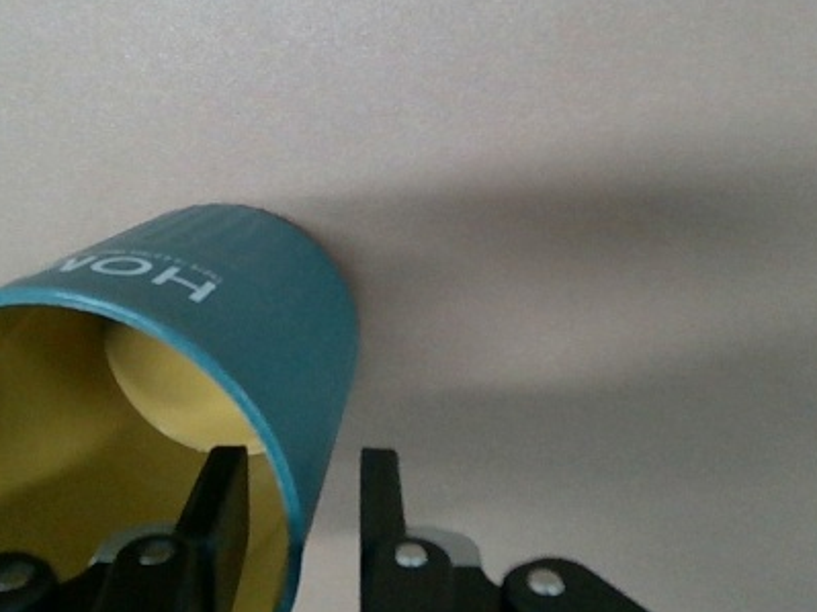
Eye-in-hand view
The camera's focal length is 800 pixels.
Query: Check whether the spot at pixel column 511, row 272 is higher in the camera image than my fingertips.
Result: Yes.
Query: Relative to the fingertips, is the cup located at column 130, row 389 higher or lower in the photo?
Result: Higher.
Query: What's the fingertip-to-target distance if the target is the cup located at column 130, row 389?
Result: Approx. 3.2 inches.
